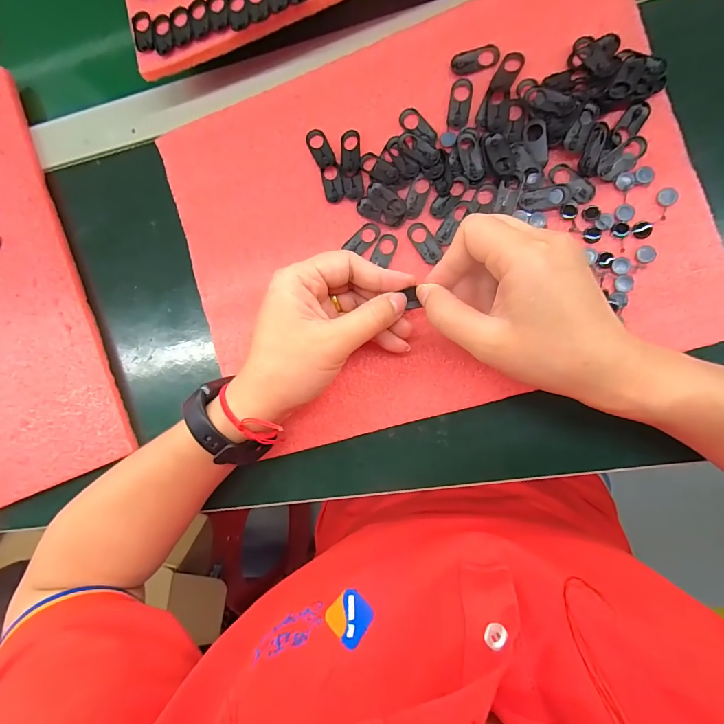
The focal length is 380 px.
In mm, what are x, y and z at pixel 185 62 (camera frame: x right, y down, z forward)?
(-124, -211, 272)

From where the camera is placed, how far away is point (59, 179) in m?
0.337

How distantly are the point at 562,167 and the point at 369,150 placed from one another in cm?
12.9

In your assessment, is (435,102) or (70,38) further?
(70,38)

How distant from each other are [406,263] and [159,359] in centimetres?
20.9

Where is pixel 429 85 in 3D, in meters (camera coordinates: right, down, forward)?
(0.047, -0.191, 0.266)

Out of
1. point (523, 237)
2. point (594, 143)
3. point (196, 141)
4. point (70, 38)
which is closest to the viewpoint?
point (523, 237)

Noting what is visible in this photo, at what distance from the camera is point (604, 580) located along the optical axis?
0.224 m

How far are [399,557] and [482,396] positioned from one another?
117 mm

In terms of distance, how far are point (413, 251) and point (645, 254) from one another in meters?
0.145

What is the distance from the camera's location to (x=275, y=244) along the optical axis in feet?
0.942

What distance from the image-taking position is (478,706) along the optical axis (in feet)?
0.504

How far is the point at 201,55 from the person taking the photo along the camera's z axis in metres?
0.268

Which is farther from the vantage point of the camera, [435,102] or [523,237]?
[435,102]

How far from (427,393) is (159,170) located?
276 mm

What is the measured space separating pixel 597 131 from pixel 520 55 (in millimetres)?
73

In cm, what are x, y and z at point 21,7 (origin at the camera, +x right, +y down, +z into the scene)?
(-43.4, -45.2, 49.0)

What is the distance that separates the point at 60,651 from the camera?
205 mm

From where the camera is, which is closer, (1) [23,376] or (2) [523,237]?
(2) [523,237]

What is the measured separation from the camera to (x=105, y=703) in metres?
0.192

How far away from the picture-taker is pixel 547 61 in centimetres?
25.1

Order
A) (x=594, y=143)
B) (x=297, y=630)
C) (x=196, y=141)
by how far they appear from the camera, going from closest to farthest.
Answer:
(x=297, y=630), (x=594, y=143), (x=196, y=141)

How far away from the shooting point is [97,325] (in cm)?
31.8
